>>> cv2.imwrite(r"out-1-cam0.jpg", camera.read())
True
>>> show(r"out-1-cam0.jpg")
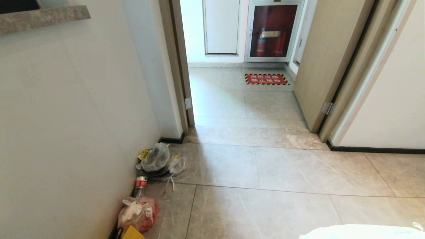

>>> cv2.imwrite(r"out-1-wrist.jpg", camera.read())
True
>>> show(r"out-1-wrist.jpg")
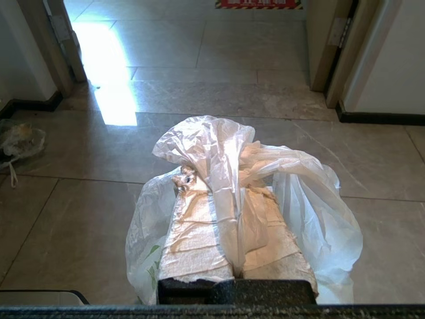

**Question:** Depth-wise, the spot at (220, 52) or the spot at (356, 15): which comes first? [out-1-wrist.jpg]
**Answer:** the spot at (356, 15)

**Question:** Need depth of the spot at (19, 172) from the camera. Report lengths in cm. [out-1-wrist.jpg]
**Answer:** 98.5 cm

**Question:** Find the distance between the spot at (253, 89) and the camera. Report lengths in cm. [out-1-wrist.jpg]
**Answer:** 134.1 cm

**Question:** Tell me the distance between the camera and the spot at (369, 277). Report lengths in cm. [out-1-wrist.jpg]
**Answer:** 75.5 cm

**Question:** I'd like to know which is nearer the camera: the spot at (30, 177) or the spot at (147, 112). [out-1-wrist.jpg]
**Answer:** the spot at (30, 177)

